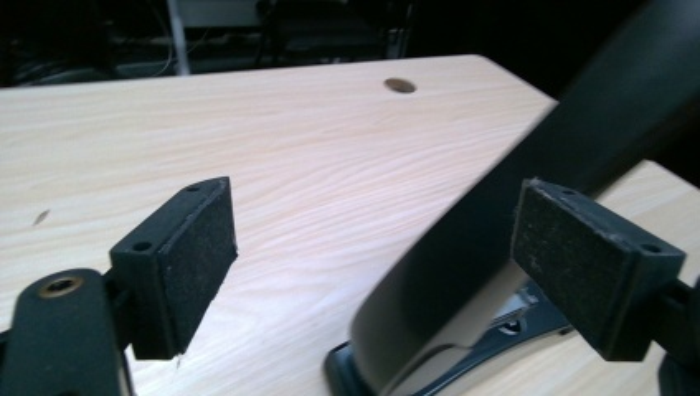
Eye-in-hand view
Question: The surface at (53, 182) or the surface at (266, 38): which one is farther away from the camera?
Answer: the surface at (266, 38)

Question: How far is the surface at (89, 25) from me, looking through this camera?
Answer: 1.28 metres

Question: Under 2 metres from the camera, the surface at (76, 58)? Reply YES or NO.
Answer: YES

Question: depth of the surface at (619, 287)
Answer: 0.07 metres

Question: The surface at (89, 25) is how far from the surface at (200, 25)?
Answer: 0.40 metres

